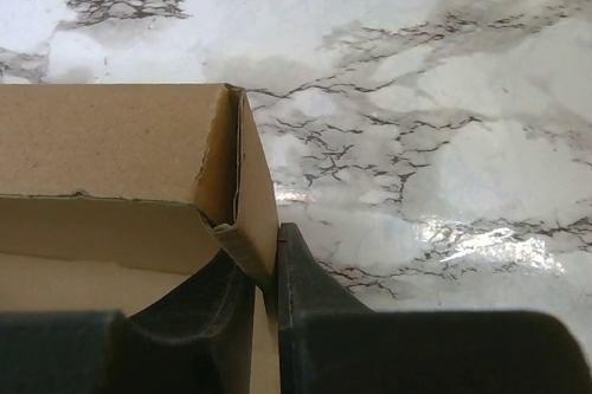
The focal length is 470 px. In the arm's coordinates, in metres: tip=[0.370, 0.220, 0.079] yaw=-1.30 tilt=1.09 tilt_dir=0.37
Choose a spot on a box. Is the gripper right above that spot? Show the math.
Box: at (135, 160)
Spot straight below the gripper: (268, 235)
Offset right in the picture ≈ -0.007 m
Offset up in the picture ≈ 0.007 m
Picture right, in the arm's axes = (cos(yaw), sin(yaw)) = (cos(-1.30), sin(-1.30)) = (0.267, -0.964)
Picture up, in the arm's axes = (-sin(yaw), cos(yaw)) = (0.964, 0.267)
Move = offset right * picture right + offset up * picture up = -0.007 * (0.267, -0.964) + 0.007 * (0.964, 0.267) = (0.005, 0.009) m
Target = tip + move = (0.370, 0.220) + (0.005, 0.009) = (0.375, 0.229) m
Distance to move = sqrt(0.005^2 + 0.009^2) = 0.010 m
Lined up (within 0.02 m)? 0.010 < 0.02, so yes
